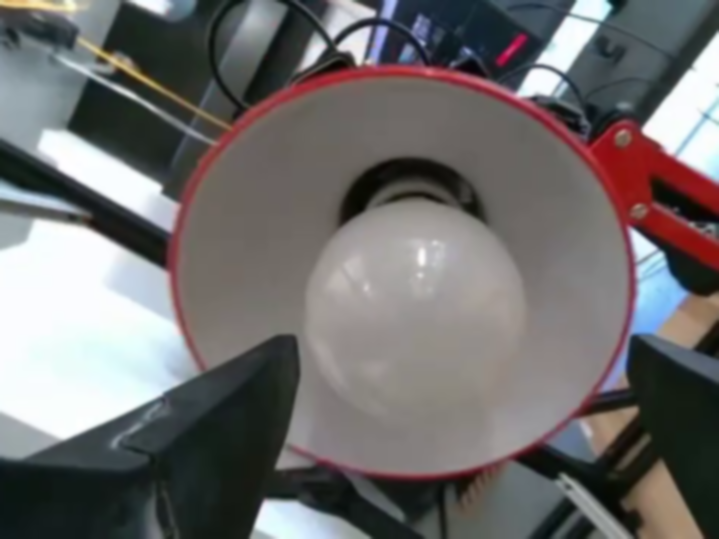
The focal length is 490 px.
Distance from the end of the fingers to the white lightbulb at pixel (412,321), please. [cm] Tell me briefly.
Right now, the white lightbulb at pixel (412,321) is 2.1 centimetres from the gripper tips.
